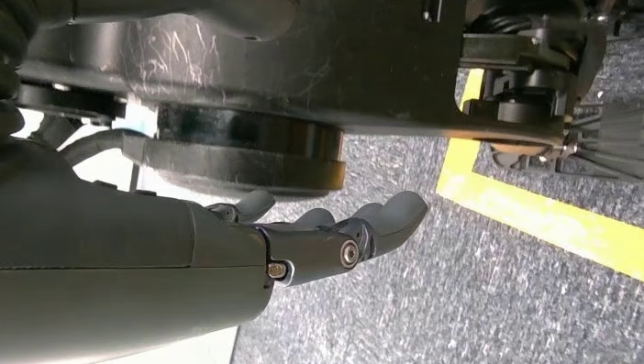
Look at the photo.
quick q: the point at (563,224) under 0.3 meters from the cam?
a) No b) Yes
a
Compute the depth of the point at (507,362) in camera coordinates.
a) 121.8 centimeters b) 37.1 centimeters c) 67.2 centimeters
c
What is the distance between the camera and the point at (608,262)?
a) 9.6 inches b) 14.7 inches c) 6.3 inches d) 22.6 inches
d
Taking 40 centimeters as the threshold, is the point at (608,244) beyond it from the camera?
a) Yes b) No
a
